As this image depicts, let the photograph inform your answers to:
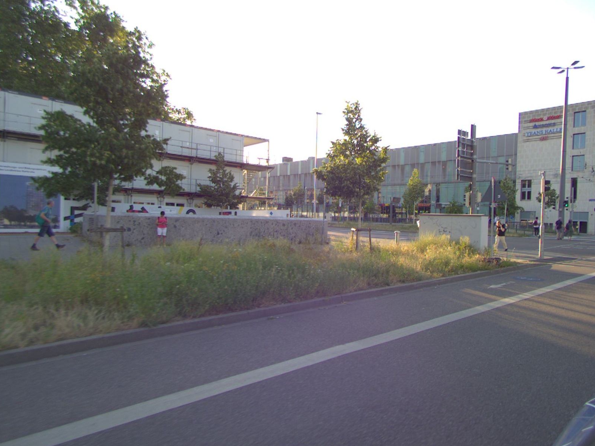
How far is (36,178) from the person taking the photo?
24.2 feet

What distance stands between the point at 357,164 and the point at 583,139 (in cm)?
6524

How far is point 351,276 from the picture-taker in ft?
25.7

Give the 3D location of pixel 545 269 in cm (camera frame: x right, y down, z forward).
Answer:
(768, 137, 1150)

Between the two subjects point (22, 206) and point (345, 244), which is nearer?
point (345, 244)

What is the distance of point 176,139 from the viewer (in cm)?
3019

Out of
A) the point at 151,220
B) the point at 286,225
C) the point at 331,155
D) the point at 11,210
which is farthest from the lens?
the point at 11,210

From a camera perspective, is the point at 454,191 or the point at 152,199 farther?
the point at 454,191

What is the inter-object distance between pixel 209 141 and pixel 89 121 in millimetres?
25010

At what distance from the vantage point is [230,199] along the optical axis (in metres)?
27.9

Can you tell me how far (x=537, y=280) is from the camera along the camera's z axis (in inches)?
366

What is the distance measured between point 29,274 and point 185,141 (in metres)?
25.9

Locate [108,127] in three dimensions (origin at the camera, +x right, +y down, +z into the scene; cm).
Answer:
(-426, -208, 838)

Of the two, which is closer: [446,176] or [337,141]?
[337,141]

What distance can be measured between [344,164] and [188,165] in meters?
19.8

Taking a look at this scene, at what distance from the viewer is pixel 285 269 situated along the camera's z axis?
7537 millimetres

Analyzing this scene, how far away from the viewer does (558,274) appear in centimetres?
1039

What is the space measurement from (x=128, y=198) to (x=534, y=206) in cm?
6620

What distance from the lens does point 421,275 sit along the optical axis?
912 centimetres

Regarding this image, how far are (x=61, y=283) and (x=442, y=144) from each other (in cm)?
8207

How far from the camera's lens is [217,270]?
7168mm

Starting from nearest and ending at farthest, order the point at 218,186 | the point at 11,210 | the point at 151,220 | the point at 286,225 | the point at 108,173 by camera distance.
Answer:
the point at 108,173, the point at 151,220, the point at 286,225, the point at 11,210, the point at 218,186

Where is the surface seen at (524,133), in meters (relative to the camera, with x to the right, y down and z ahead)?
(40.88, -15.58, 66.72)
